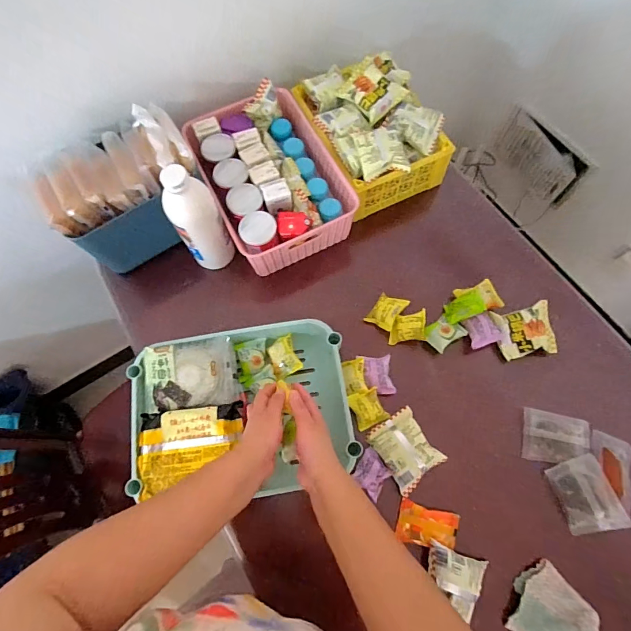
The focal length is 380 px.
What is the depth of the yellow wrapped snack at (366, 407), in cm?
65.3
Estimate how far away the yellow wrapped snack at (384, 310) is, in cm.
70.9
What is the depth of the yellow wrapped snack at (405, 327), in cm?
69.1
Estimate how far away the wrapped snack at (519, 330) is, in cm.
67.3
